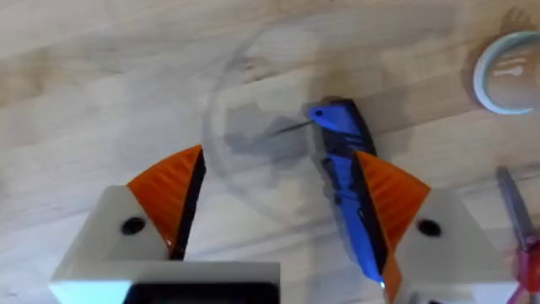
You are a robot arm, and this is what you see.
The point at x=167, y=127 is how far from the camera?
33.1 cm
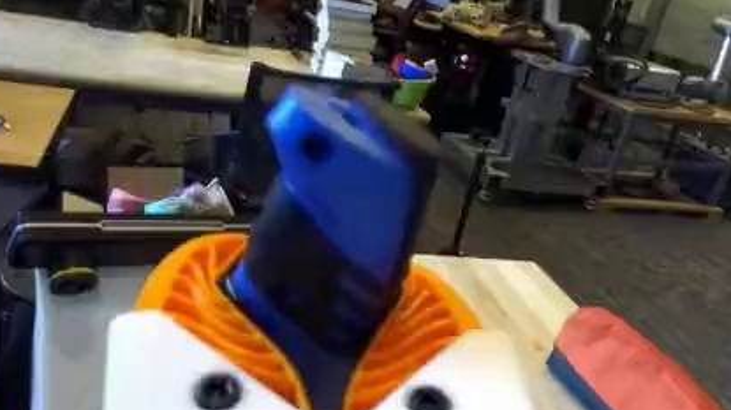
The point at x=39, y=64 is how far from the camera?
205.8 cm
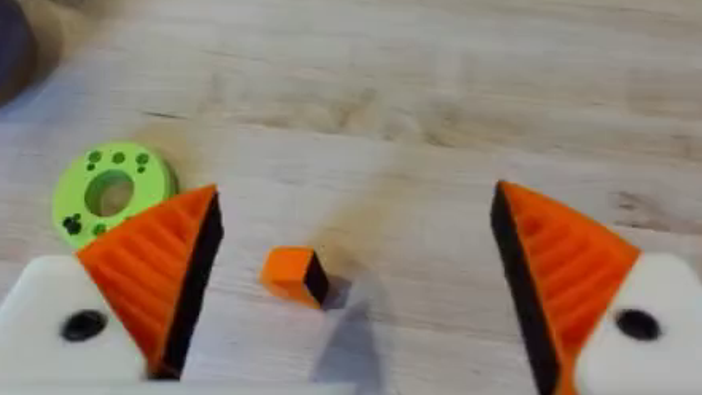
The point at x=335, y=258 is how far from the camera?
42.0 cm
